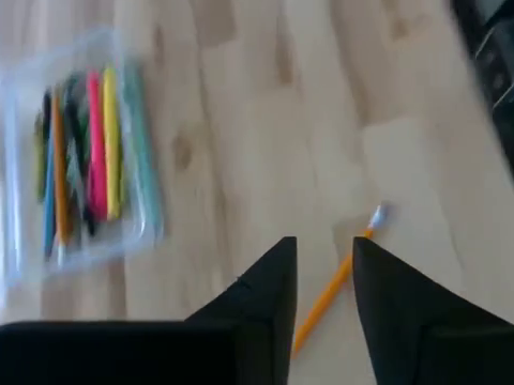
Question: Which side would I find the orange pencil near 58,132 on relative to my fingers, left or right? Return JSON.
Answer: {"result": "left"}

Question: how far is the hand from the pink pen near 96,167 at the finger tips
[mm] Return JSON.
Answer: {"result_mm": 276}

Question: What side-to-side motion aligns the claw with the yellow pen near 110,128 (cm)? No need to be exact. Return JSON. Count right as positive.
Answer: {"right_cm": -18}

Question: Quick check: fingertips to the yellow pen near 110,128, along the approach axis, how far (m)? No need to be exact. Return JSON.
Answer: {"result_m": 0.22}

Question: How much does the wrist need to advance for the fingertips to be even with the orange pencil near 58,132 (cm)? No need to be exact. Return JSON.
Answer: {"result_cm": 23}

